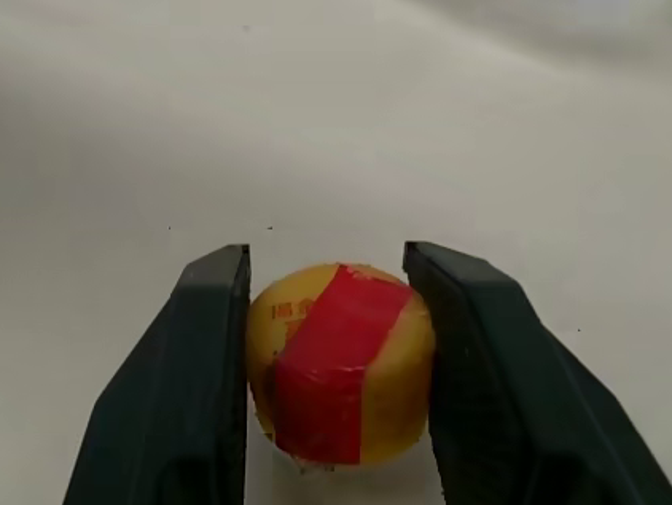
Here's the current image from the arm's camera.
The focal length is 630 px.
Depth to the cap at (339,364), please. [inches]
3.0 in.
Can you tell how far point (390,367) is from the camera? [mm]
78 mm.
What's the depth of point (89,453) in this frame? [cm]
6.0 cm.
